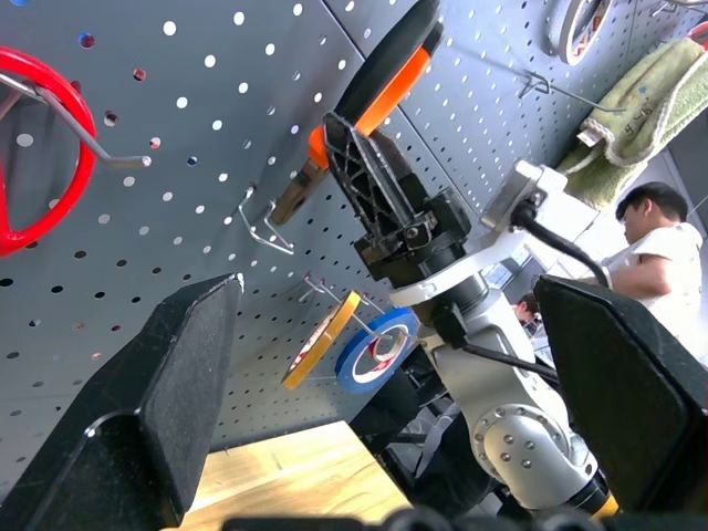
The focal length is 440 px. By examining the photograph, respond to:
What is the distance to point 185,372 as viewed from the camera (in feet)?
0.237

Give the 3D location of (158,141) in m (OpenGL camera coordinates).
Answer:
(-0.098, 0.063, -0.217)

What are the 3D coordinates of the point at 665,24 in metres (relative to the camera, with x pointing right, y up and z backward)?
(0.500, 0.390, -0.693)

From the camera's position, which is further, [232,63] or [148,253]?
[148,253]

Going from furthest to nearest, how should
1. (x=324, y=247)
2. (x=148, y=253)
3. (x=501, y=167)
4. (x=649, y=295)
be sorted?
(x=649, y=295) > (x=501, y=167) > (x=324, y=247) > (x=148, y=253)

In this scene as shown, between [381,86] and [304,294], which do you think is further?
[304,294]

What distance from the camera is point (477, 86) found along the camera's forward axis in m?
0.400

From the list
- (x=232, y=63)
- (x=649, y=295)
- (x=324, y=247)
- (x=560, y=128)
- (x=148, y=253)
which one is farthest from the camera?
(x=649, y=295)

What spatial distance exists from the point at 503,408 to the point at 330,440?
1.499 feet

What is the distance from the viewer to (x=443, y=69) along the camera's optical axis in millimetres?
348

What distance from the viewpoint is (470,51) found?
1.174 feet

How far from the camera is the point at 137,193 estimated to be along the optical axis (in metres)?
0.227

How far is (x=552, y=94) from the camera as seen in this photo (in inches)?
21.10

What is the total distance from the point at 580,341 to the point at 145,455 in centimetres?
8.2

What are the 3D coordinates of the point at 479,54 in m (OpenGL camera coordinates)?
(0.107, 0.182, -0.370)

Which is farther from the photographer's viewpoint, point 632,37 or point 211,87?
point 632,37

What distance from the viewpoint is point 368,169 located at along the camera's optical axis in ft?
0.761

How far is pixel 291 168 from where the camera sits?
29.3cm

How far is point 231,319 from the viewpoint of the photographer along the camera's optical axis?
4.03 inches

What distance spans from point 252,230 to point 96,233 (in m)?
0.102

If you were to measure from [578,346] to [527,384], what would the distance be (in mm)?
181

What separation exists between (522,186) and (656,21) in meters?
0.656

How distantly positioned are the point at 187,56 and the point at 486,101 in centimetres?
31.5
